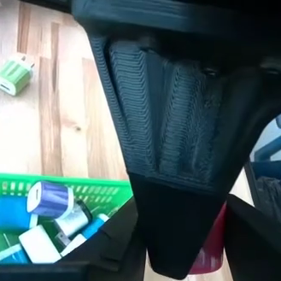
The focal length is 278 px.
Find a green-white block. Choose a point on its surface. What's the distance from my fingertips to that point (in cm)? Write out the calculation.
Where the fingertips would meet: at (187, 204), depth: about 11.0 cm
Green-white block: at (14, 76), depth: about 33.0 cm
Forward = object depth - fingertip depth = 33.0 - 11.0 = 22.0 cm
Right of the fingertips: about -18.7 cm
Down from the fingertips: about -11.5 cm
Straight-line distance = sqrt(forward^2 + right^2 + down^2) = sqrt(22.0^2 + (-18.7)^2 + (-11.5)^2) = 31.1 cm
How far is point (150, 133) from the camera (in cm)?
6.5
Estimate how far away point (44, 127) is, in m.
0.349
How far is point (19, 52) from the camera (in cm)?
37.3
